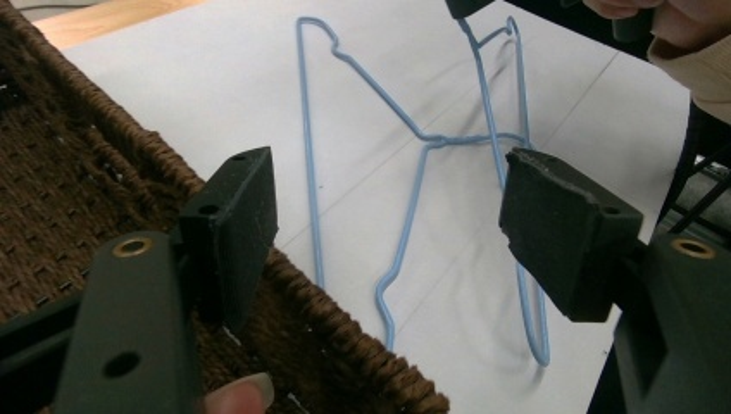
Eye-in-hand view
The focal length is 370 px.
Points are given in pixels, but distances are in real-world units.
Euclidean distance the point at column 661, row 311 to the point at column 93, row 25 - 52 cm
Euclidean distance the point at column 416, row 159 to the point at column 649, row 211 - 20 cm
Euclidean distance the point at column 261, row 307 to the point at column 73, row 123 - 16 cm
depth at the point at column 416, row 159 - 31 cm
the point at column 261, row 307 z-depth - 14 cm
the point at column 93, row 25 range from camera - 40 cm
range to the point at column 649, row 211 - 31 cm
